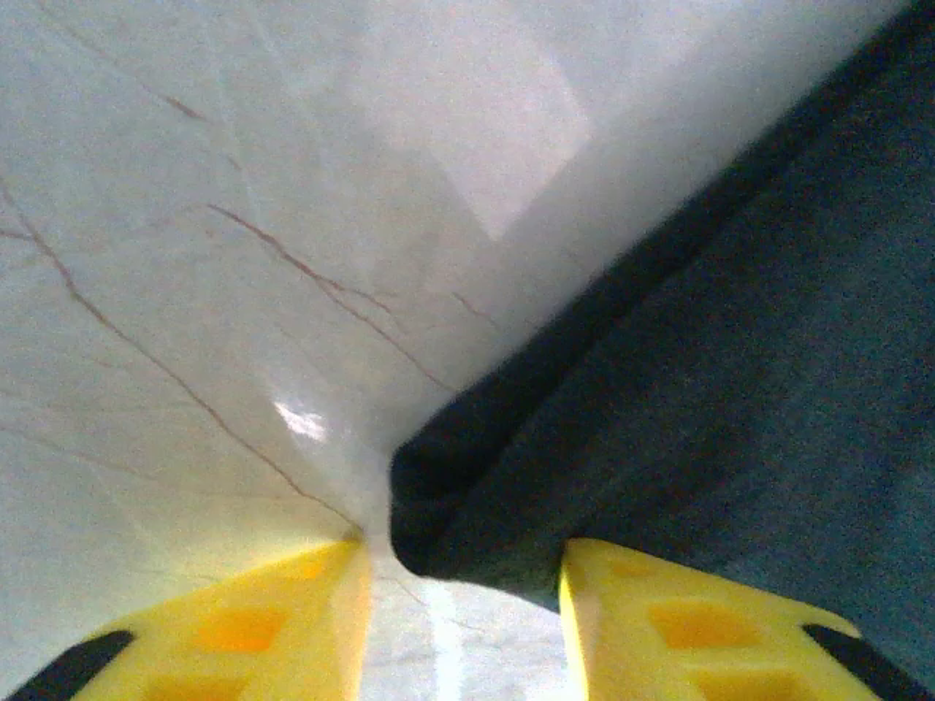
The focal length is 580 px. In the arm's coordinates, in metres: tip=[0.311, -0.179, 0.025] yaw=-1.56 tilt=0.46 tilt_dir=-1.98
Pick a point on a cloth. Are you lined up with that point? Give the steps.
Cloth: pixel (722, 415)
Where the gripper would land: (464, 569)
Error right in the picture ≈ 0.042 m
Error up in the picture ≈ 0.022 m
Picture right, in the arm's axes = (cos(yaw), sin(yaw)) = (cos(-1.56), sin(-1.56)) = (0.011, -1.000)
Picture up, in the arm's axes = (-sin(yaw), cos(yaw)) = (1.000, 0.011)
Move = error right * picture right + error up * picture up = 0.042 * (0.011, -1.000) + 0.022 * (1.000, 0.011) = (0.022, -0.042) m
Goal = tip + move = (0.311, -0.179) + (0.022, -0.042) = (0.333, -0.221) m
Distance to move = sqrt(0.022^2 + (-0.042)^2) = 0.047 m
Lined up (within 0.02 m)? 0.047 >= 0.02, so no
